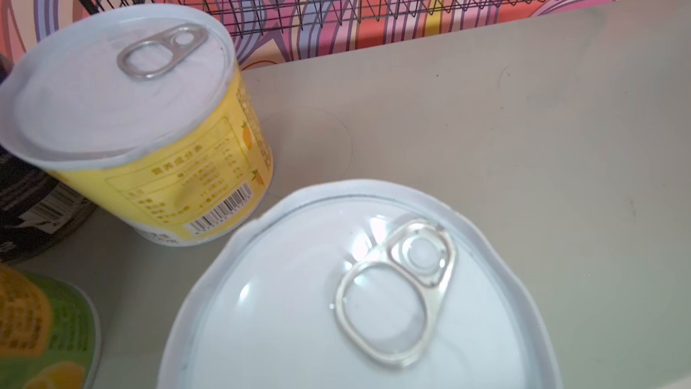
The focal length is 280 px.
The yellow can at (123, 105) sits 10.5 cm from the gripper's fingertips.
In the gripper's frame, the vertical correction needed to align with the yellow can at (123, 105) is 6.7 cm up.
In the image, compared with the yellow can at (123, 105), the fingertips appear lower.
